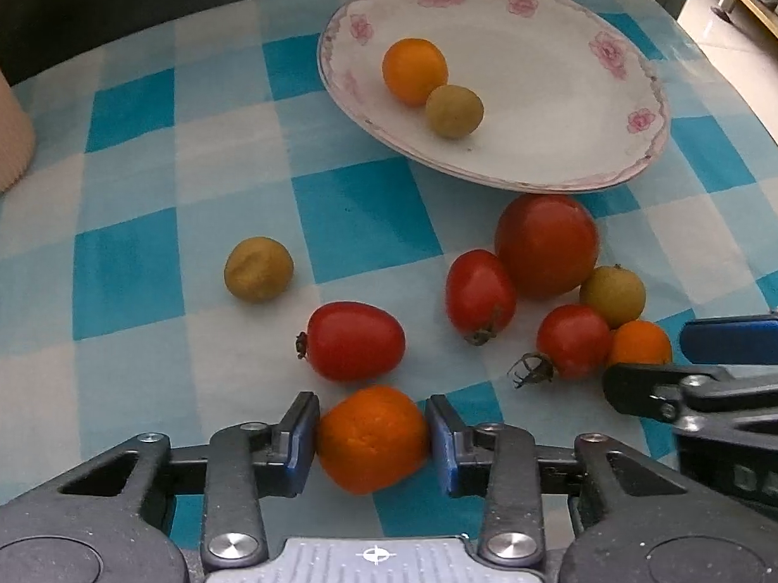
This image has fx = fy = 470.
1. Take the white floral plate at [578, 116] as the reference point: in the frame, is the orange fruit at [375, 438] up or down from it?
down
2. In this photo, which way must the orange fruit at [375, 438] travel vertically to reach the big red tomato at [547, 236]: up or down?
up
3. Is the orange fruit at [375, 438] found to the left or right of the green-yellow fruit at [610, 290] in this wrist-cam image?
left
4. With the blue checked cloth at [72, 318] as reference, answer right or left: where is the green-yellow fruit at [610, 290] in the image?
right
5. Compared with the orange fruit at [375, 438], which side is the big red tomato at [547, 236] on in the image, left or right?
right
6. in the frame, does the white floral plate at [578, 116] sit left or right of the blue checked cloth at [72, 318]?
right
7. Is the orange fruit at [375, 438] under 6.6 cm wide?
yes
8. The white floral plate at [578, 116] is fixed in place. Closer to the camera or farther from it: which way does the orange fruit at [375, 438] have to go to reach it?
farther
